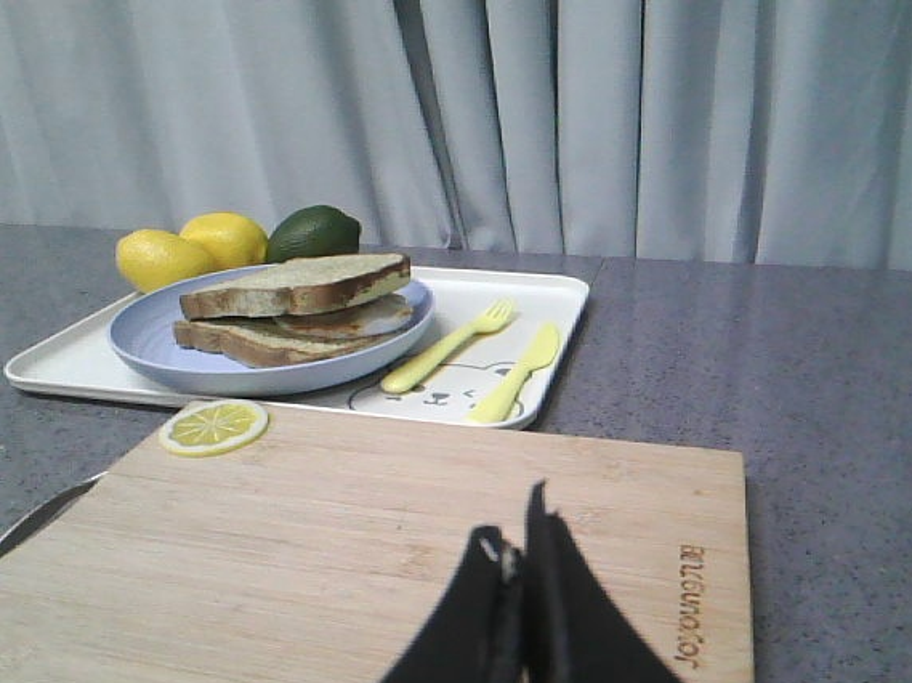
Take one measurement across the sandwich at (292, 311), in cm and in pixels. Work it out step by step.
Actual size ≈ 16.2 cm
Edge pixels: (173, 328), (401, 296)
Apparent size = √((401 - 173)² + (328 - 296)²) = 230 px
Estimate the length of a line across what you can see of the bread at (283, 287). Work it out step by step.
Actual size ≈ 16.4 cm
Edge pixels: (181, 296), (409, 278)
Apparent size = √((409 - 181)² + (296 - 278)²) = 229 px
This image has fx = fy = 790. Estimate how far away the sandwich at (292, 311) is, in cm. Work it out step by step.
Depth = focal length × actual size / apparent size = 790 × 16.2 / 230 = 55.6 cm
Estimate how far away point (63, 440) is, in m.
0.48
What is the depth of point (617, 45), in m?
0.68
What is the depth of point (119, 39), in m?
0.81
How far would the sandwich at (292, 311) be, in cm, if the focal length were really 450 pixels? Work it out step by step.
Depth = focal length × actual size / apparent size = 450 × 16.2 / 230 = 31.7 cm
